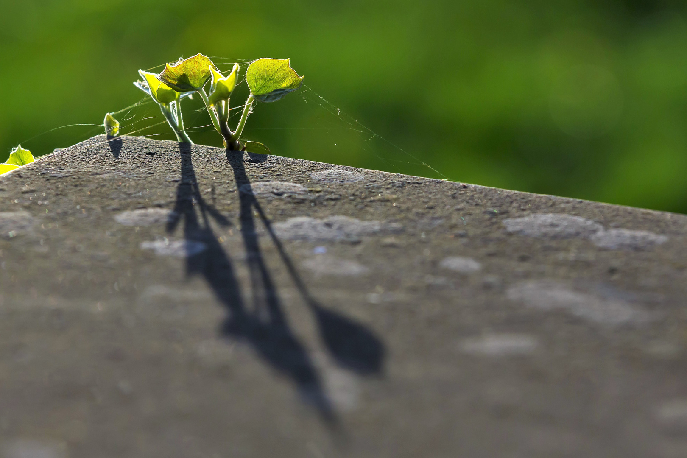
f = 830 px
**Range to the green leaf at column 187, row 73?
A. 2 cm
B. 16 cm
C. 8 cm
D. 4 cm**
B

